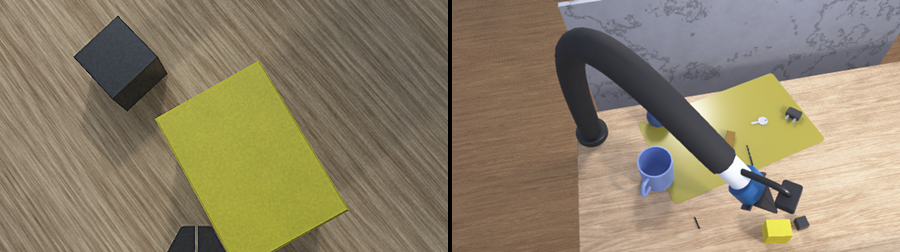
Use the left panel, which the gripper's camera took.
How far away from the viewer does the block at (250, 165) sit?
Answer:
Approx. 14.6 centimeters.
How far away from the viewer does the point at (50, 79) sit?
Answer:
Approx. 21.5 centimeters.
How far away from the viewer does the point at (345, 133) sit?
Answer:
Approx. 20.6 centimeters.
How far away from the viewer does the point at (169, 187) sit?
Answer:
Approx. 20.5 centimeters.
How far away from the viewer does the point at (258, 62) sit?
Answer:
Approx. 15.2 centimeters.
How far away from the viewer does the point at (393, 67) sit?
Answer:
Approx. 20.9 centimeters.
